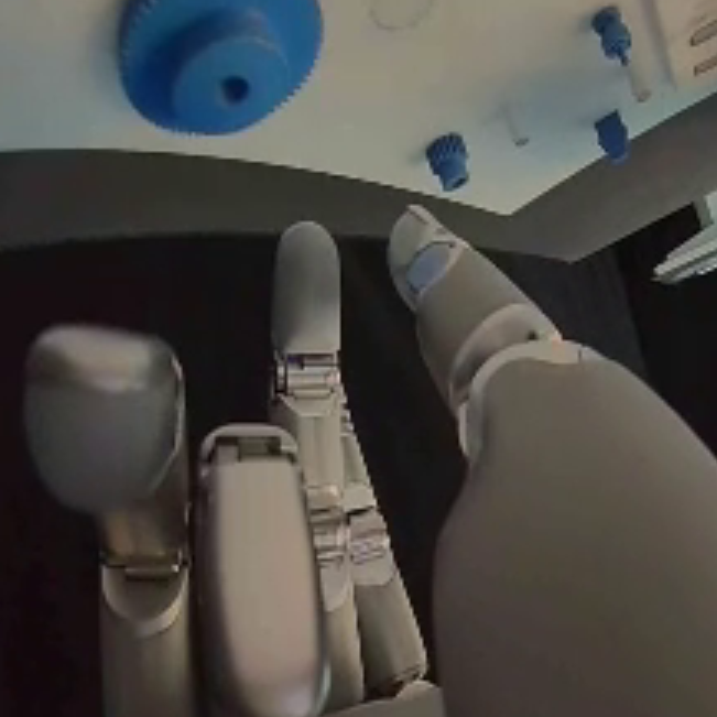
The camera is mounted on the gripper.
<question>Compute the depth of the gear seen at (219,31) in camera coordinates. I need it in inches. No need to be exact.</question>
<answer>Approximately 4 inches.</answer>
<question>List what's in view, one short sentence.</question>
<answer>A grey robot hand, a large gear, some smaller gear-like parts and a pale surface with pegs.</answer>
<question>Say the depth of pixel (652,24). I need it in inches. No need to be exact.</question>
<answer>Approximately 7 inches.</answer>
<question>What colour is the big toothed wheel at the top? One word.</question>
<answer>Blue</answer>
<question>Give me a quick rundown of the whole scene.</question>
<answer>A grey robotic hand with jointed fingers reaches toward a pale work surface. A large blue gear and a few smaller blue parts sit on the surface, along with some thin pegs. The area below the surface is dark.</answer>
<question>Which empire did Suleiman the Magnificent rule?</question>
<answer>The Ottoman Empire</answer>
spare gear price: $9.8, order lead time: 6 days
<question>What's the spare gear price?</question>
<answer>The spare gear costs $9.8.</answer>
